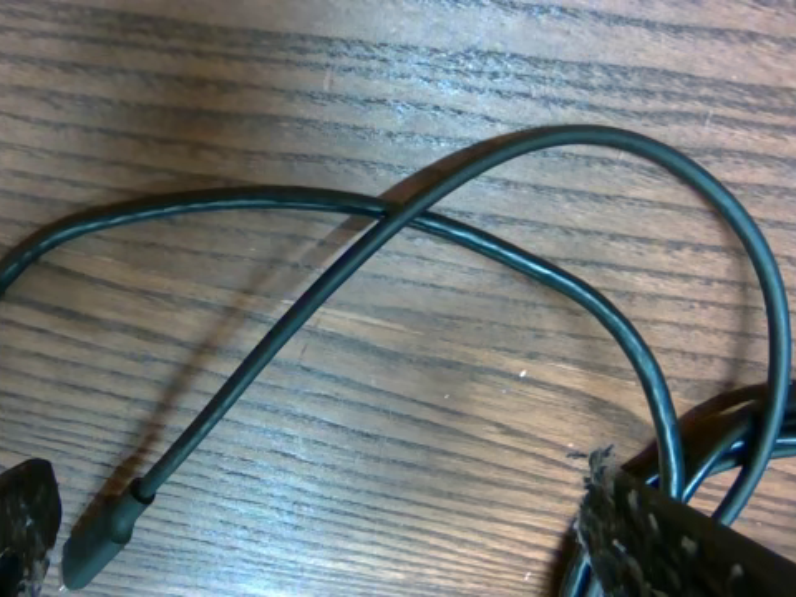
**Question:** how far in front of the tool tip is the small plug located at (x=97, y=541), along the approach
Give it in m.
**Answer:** roughly 0.017 m

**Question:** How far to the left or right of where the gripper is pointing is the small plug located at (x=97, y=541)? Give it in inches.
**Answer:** left 2.1 in

